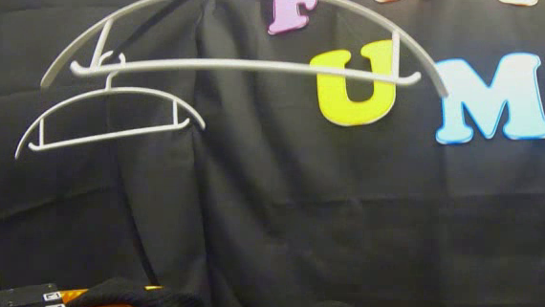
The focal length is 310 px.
(1) Please verify whether the lens is less than 68 in from the surface at (357, 287).
[A] Yes
[B] No
Solution: A
(2) How far does the camera sit from the surface at (260, 295)?
[A] 23.4 in
[B] 38.7 in
Solution: B
(3) What's the z-distance of the surface at (485, 158) from the camera?
[A] 26.5 in
[B] 49.1 in
Solution: A
(4) Tell me the distance between the surface at (294, 243) and the surface at (357, 287).
[A] 10.2 in
[B] 19.6 in
Solution: A
(5) distance camera the surface at (322, 182)
[A] 74.1 in
[B] 36.6 in
Solution: B
(6) Please compute the straight-line distance between the surface at (322, 182) and the surface at (178, 155).
[A] 30.1 in
[B] 20.6 in
Solution: B
(7) Report the depth value at the surface at (346, 263).
[A] 16.5 in
[B] 66.4 in
[C] 133.2 in
[D] 33.1 in
Solution: D
(8) How far into the scene is the surface at (178, 155), counting from the camera?
[A] 41.9 in
[B] 67.3 in
[C] 108.2 in
[D] 173.9 in
Solution: A
